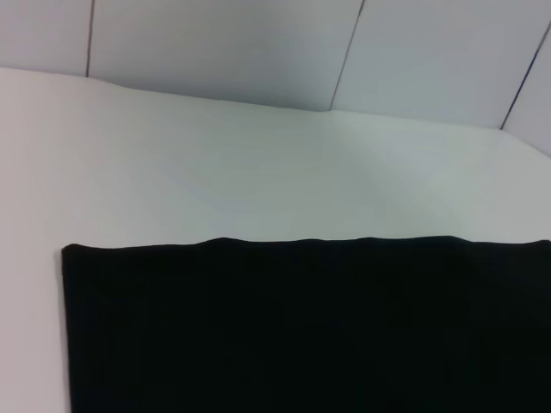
Question: In this picture, how far from the camera is the panelled wall at pixel [257, 51]?
Answer: 30.6 inches from the camera.

Question: Tell me how far into the scene the surface at [510, 396] sits, measured from the camera.
Answer: The camera is 14.8 inches from the surface at [510, 396].

Question: What's the depth of the surface at [83, 106] in this frame?
Answer: Depth: 25.6 inches.

Question: How far off is the surface at [83, 106] from the panelled wall at pixel [257, 51]?
Answer: Close to 10.5 inches.

Question: the depth at the surface at [126, 132]?
Answer: About 24.1 inches from the camera.

